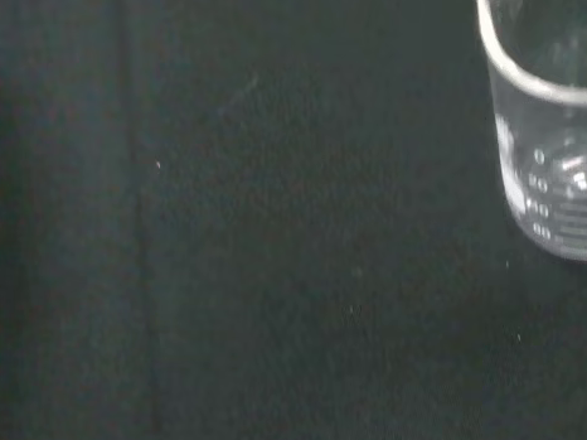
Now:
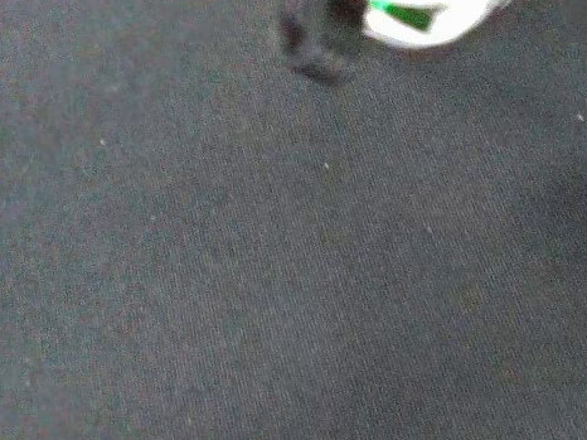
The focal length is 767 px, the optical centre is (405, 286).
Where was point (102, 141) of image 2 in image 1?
[351, 309]
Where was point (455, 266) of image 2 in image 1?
out of view
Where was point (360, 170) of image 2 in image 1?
[543, 342]
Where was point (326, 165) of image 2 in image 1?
[519, 336]
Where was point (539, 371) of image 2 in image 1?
out of view
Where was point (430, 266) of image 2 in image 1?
out of view
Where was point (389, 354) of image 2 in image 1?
out of view
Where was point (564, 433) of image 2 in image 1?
out of view
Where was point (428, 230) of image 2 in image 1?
out of view
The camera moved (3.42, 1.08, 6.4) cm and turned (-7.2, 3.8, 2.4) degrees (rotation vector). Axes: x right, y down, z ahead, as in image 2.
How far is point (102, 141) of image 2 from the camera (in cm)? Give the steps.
Match in image 1: (351, 309)
Lens distortion: small
Corrected for the turn = (351, 309) rotated by (7.2, -3.8, -2.4) degrees = (298, 216)
Parallax in x = 298 - 102 = 196 px
Pixels from centre = 298 - 405 = -107 px
Depth = (focal length * move right - pixels from centre * move ahead) / parallax = (767 * 3.42 - (-107) * 6.4) / 196 = (2623.14 - (-684.8)) / 196 = 3307.94 / 196 = 16.9 cm
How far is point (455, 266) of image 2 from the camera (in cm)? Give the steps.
Match in image 1: out of view, so can't triangulate
Depth ≈ 14.9 cm
